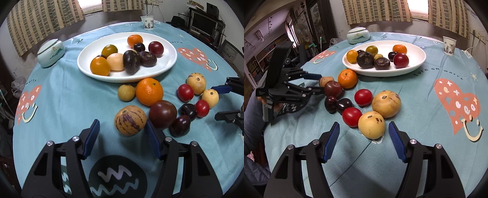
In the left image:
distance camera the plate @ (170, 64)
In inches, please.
Depth: 5.9 inches.

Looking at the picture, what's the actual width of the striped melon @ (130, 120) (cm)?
3.7 centimeters or so.

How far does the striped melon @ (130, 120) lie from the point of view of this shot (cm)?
Around 9.9 centimeters.

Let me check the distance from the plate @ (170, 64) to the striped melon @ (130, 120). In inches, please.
roughly 5.1 inches

